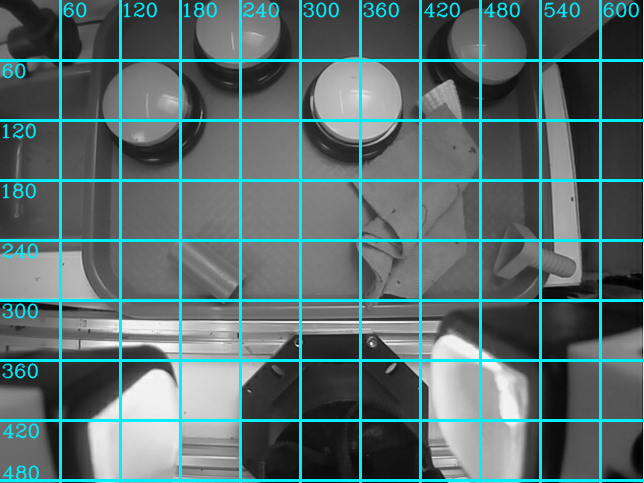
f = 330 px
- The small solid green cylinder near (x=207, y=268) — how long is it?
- 61 millimetres
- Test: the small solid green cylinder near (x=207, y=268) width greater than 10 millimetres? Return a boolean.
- true
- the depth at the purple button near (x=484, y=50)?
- 263 millimetres
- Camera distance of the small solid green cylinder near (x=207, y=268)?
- 257 millimetres
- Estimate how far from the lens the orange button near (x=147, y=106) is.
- 250 millimetres
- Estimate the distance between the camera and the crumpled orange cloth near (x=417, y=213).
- 259 millimetres
